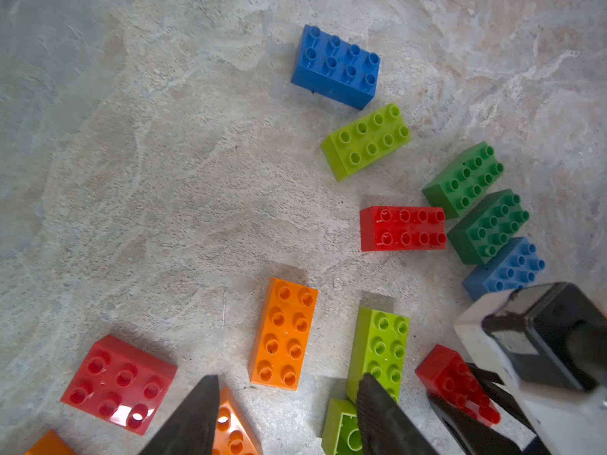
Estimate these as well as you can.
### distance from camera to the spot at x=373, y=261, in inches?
8.1 in.

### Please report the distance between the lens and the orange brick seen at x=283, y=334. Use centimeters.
15.8 cm.

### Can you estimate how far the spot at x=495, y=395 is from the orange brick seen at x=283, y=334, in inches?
6.1 in.

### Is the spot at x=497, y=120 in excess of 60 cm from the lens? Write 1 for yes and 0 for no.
0

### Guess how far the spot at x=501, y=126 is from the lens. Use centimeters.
26.1 cm.

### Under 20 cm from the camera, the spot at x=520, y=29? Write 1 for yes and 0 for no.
0

